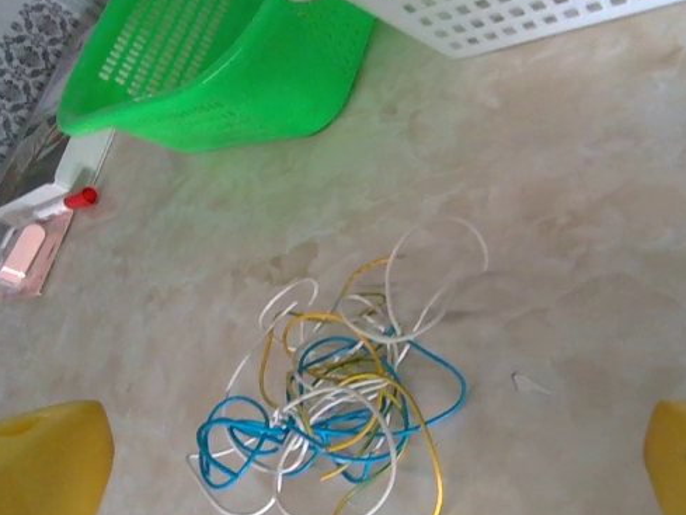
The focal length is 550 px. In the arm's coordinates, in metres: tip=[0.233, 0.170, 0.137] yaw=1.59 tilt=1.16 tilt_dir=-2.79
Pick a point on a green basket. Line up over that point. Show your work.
Green basket: pixel (197, 96)
Going straight down, the gripper lands at: (612, 503)
Error right in the picture ~ -0.136 m
Error up in the picture ~ 0.192 m
Picture right, in the arm's axes = (cos(yaw), sin(yaw)) = (cos(1.59), sin(1.59)) = (-0.019, 1.000)
Picture up, in the arm's axes = (-sin(yaw), cos(yaw)) = (-1.000, -0.019)
Move = error right * picture right + error up * picture up = -0.136 * (-0.019, 1.000) + 0.192 * (-1.000, -0.019) = (-0.189, -0.140) m
New position = tip + move = (0.233, 0.170) + (-0.189, -0.140) = (0.044, 0.030) m
Distance to move = sqrt((-0.189)**2 + (-0.140)**2) = 0.235 m
Lined up before moving (within 0.02 m)? 0.235 >= 0.02, so no
